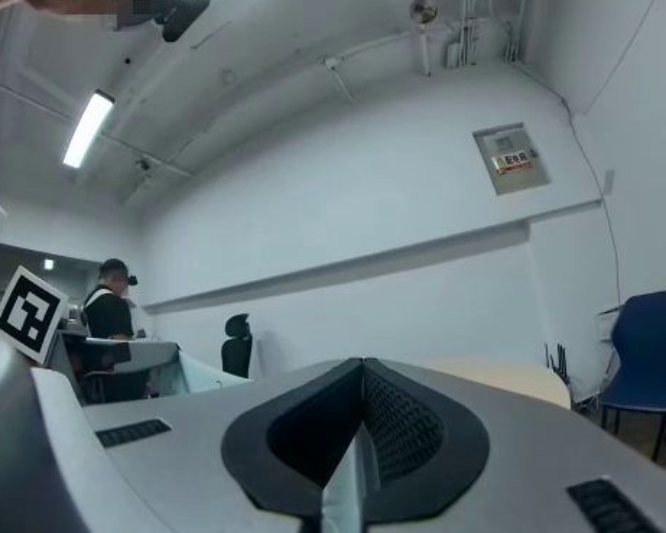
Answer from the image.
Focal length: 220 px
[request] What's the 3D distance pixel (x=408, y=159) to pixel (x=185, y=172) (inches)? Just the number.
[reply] 101.6
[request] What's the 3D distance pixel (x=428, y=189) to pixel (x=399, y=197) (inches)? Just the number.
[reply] 8.1
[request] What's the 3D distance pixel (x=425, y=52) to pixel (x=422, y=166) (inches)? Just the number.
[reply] 39.1
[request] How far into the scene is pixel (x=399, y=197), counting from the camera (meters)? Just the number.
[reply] 1.405
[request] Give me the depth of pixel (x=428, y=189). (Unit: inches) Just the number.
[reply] 52.1
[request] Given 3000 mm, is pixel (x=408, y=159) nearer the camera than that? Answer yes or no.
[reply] yes
